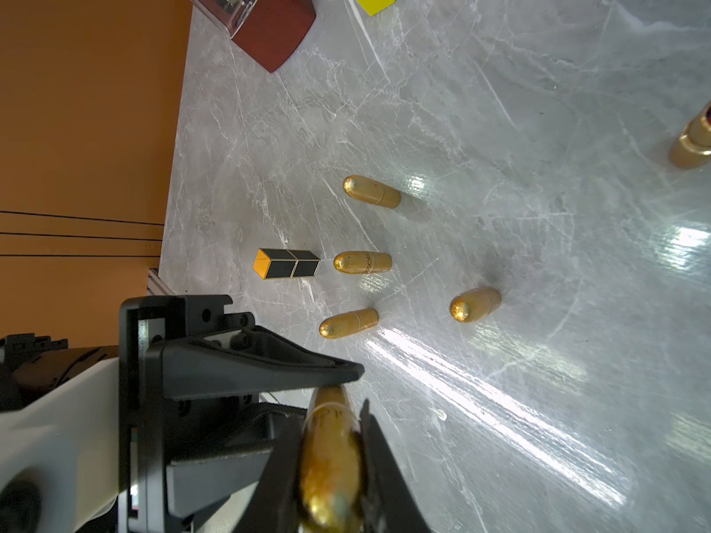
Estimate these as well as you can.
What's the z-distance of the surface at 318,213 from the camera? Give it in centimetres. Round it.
35 centimetres
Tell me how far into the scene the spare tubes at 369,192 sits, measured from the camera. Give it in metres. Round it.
0.25 metres
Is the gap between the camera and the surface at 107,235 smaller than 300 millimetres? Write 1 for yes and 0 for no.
0
